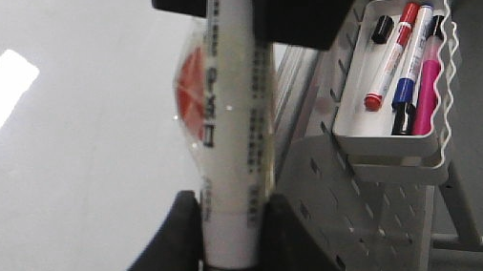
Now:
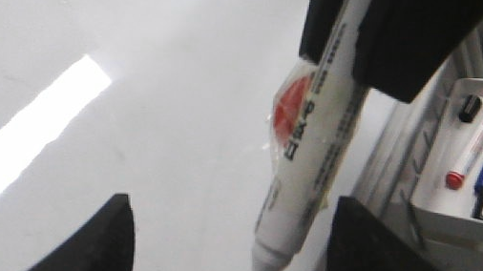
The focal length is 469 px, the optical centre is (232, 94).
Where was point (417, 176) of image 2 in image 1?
[337, 104]
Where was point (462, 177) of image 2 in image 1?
[380, 98]
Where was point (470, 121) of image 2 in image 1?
[383, 42]
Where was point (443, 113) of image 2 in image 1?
[357, 38]
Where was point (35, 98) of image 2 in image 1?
out of view
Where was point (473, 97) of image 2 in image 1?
[385, 18]
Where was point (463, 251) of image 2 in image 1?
[390, 169]
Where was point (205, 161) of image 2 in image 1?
[84, 131]
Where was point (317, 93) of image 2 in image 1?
moved
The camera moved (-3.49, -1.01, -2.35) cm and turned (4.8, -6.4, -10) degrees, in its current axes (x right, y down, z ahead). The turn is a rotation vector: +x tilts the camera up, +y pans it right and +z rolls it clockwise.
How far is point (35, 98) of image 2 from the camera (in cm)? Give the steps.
In image 1: out of view, so can't triangulate
Depth by eye ≈ 25.0 cm
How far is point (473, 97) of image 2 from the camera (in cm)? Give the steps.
In image 1: (385, 18)
Lens distortion: small
With the camera's turn undone = (385, 18) rotated by (-4.8, 6.4, 10) degrees = (452, 89)
Shift in x = 452 - 473 = -21 px
Pixels from centre = 452 - 232 = 220 px
Depth = (focal length * move right - pixels from centre * move ahead) / shift = (469 * (-3.49) - 220 * (-2.35)) / (-21) = (-1636.81 - (-517)) / (-21) = -1119.81 / (-21) = 53.3 cm
